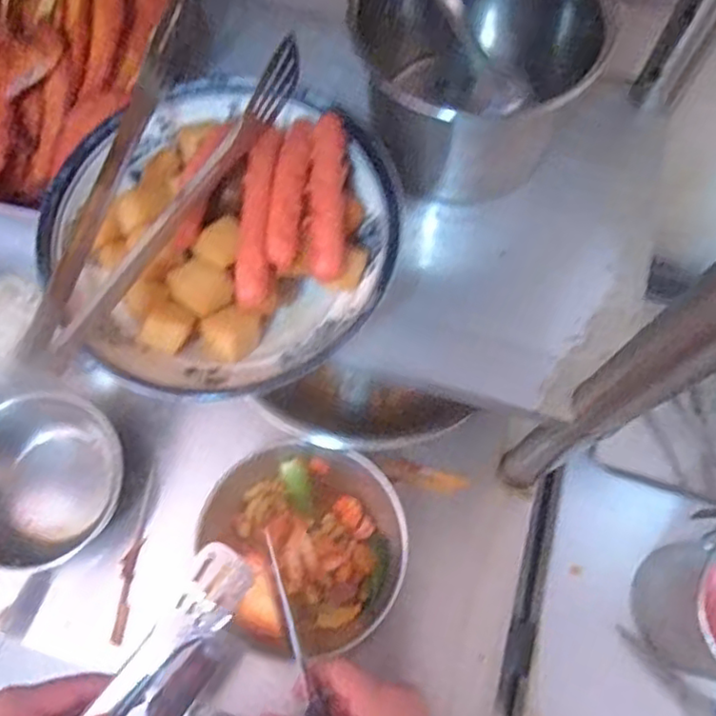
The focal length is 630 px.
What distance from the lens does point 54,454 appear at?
0.654 m

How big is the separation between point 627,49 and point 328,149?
0.825ft

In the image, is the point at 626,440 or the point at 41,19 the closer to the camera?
the point at 41,19

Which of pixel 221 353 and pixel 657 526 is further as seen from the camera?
pixel 657 526

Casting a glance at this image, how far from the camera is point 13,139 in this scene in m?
0.443

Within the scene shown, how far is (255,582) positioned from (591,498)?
16.55 inches

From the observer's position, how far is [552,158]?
1.697 feet

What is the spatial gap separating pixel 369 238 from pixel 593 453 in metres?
0.450

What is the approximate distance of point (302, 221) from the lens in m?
0.361

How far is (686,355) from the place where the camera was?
28.7 cm

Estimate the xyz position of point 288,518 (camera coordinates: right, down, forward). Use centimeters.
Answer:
(-6.5, 15.2, 60.2)

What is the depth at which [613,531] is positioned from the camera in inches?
27.00

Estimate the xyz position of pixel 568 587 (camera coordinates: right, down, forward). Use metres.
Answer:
(0.223, 0.244, 0.673)

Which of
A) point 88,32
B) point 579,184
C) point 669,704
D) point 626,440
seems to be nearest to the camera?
point 88,32

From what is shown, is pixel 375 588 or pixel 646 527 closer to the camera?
pixel 375 588

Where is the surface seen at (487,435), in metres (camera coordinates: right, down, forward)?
(0.138, 0.082, 0.672)

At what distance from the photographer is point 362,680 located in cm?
41.8

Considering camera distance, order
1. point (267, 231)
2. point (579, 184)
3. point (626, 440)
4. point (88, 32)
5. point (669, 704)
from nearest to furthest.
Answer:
point (267, 231), point (88, 32), point (579, 184), point (669, 704), point (626, 440)

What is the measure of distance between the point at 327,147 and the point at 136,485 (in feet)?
1.355

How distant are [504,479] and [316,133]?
40.1 centimetres

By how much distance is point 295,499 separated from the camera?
619 millimetres

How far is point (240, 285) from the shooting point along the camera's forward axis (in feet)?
1.175

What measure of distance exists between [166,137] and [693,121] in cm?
38.0
